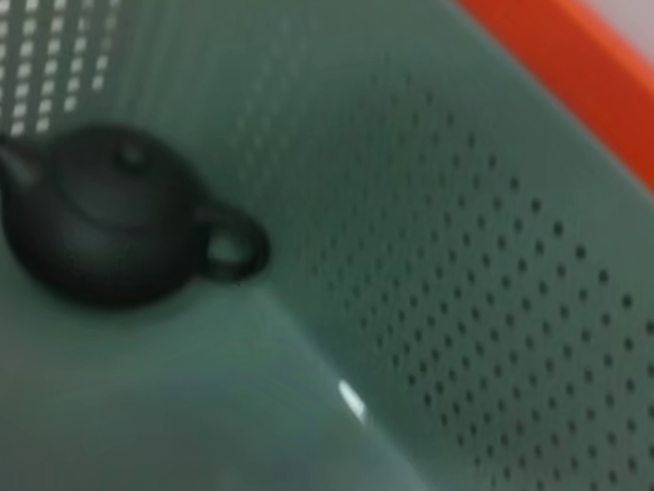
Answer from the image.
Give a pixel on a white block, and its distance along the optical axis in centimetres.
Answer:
white block not found
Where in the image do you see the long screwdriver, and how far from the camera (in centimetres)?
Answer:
no long screwdriver in view
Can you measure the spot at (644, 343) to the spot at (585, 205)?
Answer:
roughly 4.7cm
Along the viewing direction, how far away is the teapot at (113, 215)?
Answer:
roughly 32.5cm
